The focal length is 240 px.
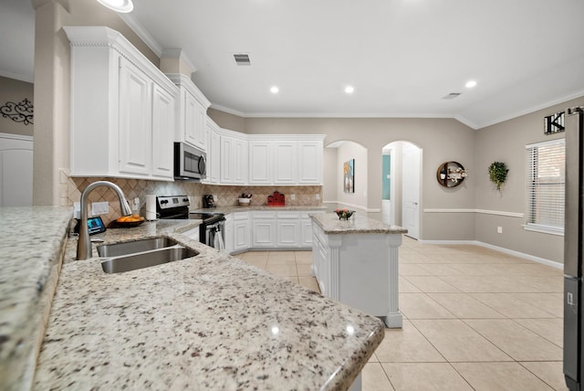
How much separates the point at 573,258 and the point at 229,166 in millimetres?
4455

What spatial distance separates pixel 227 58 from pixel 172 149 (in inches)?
60.0

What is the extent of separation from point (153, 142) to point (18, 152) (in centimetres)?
159

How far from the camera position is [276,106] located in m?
4.96

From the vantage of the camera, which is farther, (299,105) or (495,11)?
(299,105)

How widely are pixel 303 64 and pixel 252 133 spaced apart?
2.26 meters

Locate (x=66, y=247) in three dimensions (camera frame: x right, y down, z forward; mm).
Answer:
(-1222, 279, 1316)

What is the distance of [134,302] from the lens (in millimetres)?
677

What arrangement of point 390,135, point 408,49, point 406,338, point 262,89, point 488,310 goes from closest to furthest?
point 406,338, point 488,310, point 408,49, point 262,89, point 390,135

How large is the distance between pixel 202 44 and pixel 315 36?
138cm

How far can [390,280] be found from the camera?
224 cm

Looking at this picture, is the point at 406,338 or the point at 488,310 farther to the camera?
the point at 488,310

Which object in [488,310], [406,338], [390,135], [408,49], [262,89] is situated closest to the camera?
[406,338]

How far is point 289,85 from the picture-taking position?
405 cm

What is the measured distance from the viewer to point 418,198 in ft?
18.8

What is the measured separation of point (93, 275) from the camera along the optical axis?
89 centimetres

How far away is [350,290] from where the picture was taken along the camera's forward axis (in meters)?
2.23

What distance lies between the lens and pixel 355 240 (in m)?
2.23

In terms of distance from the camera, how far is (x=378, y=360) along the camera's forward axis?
183 cm

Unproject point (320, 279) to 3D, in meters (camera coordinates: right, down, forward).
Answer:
(0.33, 0.95, 2.78)

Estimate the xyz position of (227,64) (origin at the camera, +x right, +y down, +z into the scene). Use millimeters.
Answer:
(-908, -1847, 3432)

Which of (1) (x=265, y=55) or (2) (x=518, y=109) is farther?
(2) (x=518, y=109)

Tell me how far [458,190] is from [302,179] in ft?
11.6
